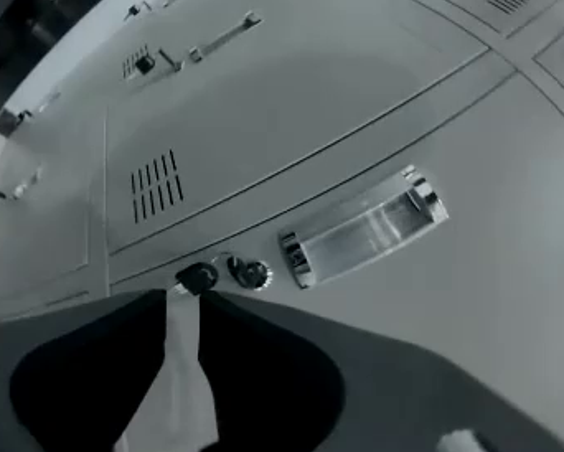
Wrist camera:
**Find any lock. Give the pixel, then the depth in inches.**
column 253, row 274, 6.8 inches

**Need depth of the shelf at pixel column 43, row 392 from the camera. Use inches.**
I can't see the shelf here.

